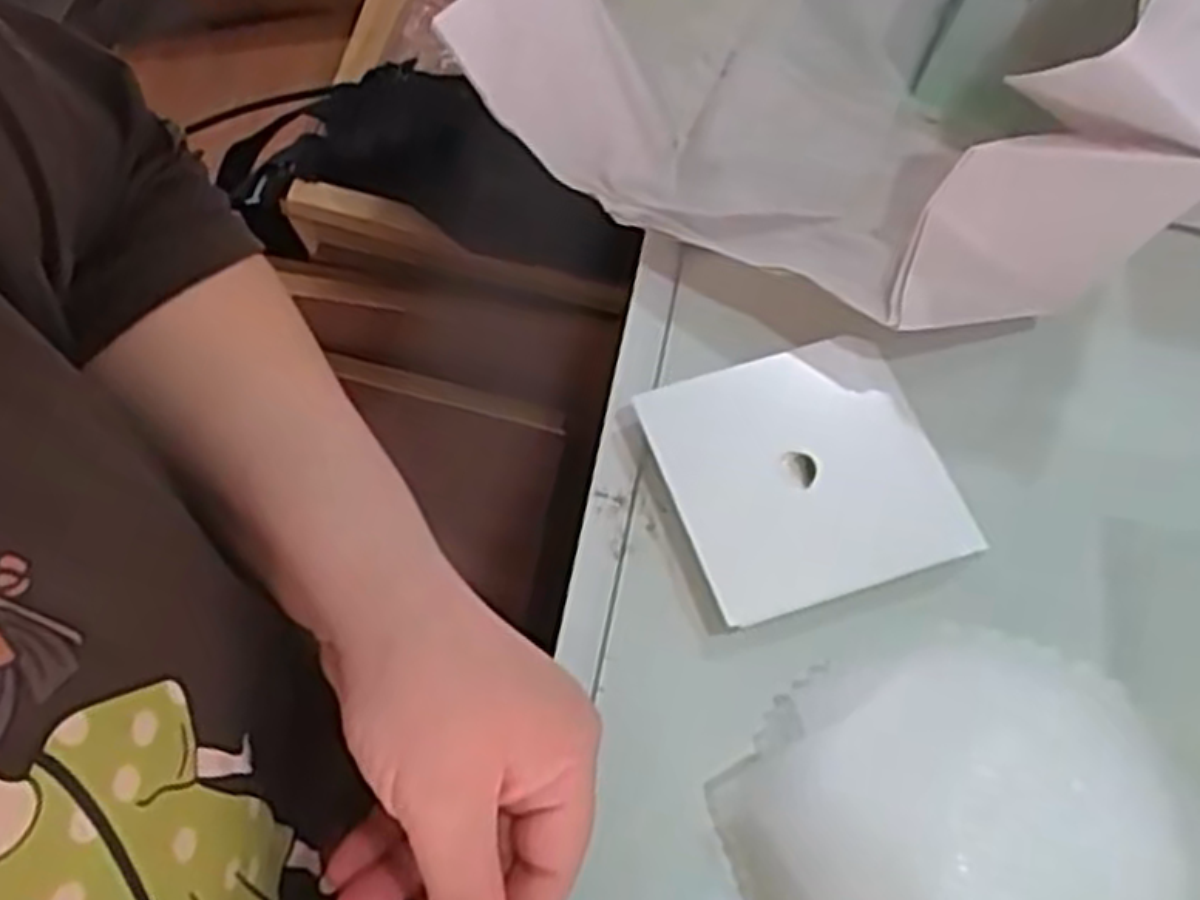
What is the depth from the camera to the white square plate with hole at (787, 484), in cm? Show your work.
Edge pixels: (675, 516), (926, 433)
True span parallel to the image plane ≈ 10.3 cm
Apparent span = √((926 − 675)² + (516 − 433)²) = 264 px
Focal length ≈ 1090 px
Depth = focal length × true span / apparent span = 1090 × 10.3 / 264 = 42.5 cm
